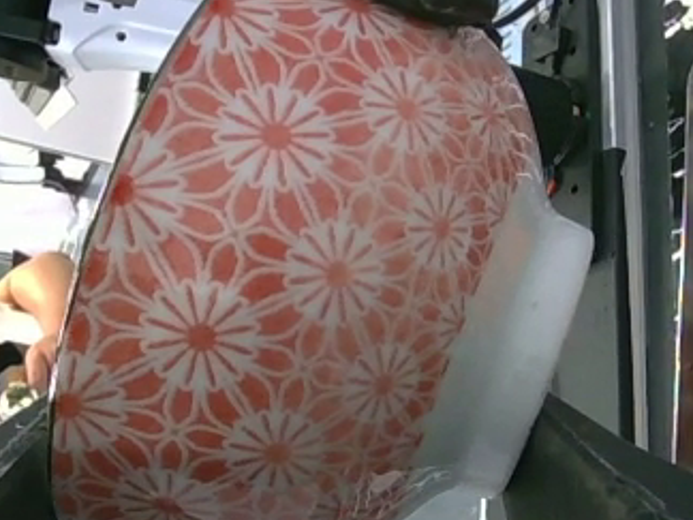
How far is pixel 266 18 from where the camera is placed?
0.107m

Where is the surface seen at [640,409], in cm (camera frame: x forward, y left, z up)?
(46.8, -16.3, -8.3)

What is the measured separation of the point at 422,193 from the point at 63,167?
10.736ft

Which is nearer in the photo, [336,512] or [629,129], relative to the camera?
[336,512]

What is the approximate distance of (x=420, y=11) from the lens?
0.117 meters

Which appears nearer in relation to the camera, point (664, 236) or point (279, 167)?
point (279, 167)

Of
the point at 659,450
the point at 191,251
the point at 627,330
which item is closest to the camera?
the point at 191,251

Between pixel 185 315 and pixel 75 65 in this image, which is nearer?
pixel 185 315

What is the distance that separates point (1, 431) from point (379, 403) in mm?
50

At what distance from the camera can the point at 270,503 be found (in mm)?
109

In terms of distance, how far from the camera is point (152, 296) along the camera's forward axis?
97mm

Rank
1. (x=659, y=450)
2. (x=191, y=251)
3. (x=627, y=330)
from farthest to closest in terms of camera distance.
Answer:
1. (x=627, y=330)
2. (x=659, y=450)
3. (x=191, y=251)

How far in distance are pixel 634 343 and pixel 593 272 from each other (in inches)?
2.18

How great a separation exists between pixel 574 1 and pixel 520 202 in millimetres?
501

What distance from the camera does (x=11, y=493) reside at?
9.3cm

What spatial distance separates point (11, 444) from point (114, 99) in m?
2.477

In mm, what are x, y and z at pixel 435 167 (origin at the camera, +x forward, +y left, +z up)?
(108, -11, 12)

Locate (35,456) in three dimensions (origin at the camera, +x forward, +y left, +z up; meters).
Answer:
(0.103, 0.039, -0.025)

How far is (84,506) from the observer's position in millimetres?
106

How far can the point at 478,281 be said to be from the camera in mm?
111

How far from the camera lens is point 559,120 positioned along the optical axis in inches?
20.93

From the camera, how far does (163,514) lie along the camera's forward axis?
10.7 cm

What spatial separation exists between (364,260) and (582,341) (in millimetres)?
438
